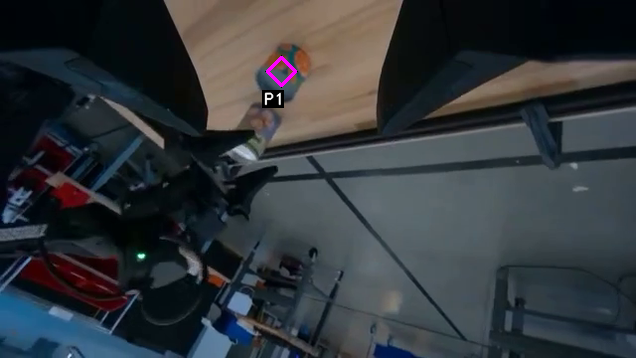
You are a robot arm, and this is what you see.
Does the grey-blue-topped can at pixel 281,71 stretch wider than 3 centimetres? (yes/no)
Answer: Yes.
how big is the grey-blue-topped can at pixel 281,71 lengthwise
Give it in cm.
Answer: About 8.4 centimetres.
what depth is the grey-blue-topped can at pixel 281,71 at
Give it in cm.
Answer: About 44.3 centimetres.
